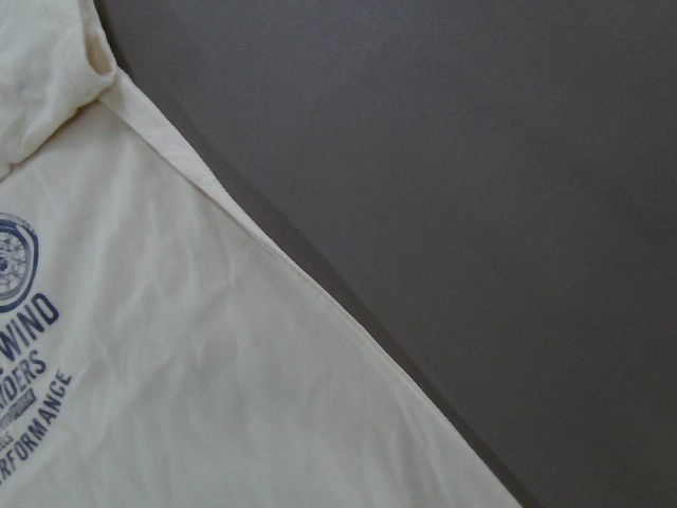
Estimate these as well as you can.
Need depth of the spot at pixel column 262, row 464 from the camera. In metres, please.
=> 0.210 metres.
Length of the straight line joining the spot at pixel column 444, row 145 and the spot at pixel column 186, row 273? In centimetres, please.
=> 12.9 centimetres.
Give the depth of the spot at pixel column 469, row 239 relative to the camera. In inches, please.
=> 7.7 inches.
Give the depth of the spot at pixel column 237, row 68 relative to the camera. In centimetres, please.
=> 22.9 centimetres.
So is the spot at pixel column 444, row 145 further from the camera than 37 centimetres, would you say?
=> No.
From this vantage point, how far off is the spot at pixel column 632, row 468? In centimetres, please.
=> 17.3 centimetres.
